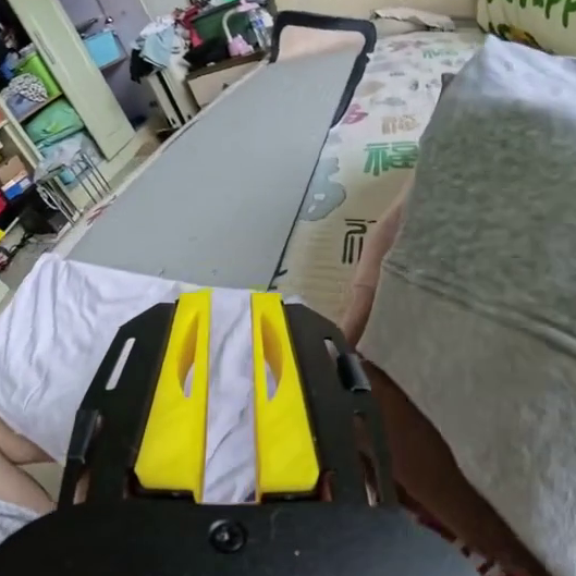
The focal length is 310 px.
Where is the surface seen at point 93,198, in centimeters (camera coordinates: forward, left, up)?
(217.4, 160.4, 77.7)

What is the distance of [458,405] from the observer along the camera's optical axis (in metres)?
0.14

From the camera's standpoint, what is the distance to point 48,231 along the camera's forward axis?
1.93 metres

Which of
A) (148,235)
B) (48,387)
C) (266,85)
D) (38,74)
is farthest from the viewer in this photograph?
(38,74)

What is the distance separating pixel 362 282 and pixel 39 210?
2538 millimetres

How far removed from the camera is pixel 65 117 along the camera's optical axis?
1.84 meters

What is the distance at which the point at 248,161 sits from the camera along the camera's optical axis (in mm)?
563

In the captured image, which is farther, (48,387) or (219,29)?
(219,29)

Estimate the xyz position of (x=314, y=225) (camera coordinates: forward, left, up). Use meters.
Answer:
(0.403, -0.035, 0.081)

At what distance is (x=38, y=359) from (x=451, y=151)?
0.52m

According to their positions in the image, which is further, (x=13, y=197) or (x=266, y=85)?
(x=13, y=197)

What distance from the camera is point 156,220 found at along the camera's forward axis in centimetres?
48.9

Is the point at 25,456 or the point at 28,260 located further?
the point at 28,260

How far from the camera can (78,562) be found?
31mm

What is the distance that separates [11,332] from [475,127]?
25.51 inches

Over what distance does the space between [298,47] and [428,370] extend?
1720 millimetres

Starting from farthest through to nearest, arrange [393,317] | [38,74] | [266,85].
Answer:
[38,74], [266,85], [393,317]

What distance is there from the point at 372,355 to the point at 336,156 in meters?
0.40

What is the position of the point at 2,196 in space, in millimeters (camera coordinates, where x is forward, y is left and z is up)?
(1715, 2250, 790)

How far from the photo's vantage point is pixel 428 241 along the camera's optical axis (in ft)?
0.64

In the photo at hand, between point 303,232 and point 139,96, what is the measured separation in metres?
3.19

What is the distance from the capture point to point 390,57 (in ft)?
3.18

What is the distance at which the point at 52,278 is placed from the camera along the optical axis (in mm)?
454
